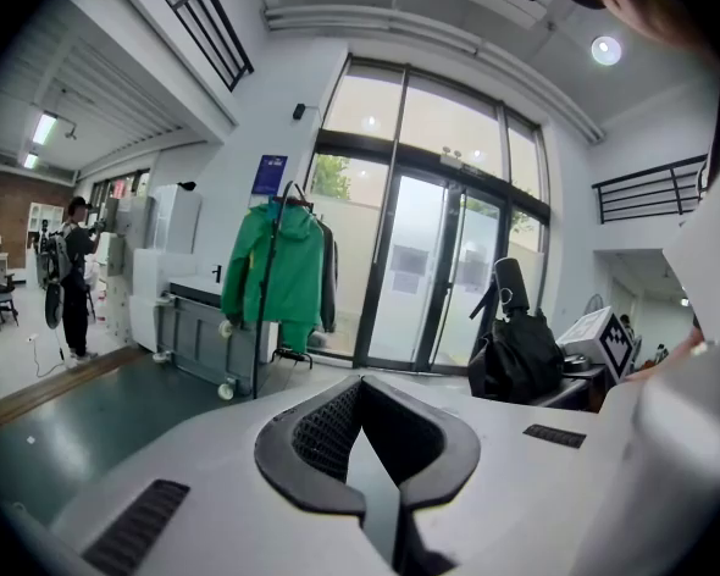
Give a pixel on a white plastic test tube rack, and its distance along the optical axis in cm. white plastic test tube rack not found
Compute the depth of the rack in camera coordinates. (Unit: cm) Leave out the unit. 82
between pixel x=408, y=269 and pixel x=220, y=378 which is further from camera pixel x=408, y=269
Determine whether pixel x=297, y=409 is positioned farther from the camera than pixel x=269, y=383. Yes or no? no
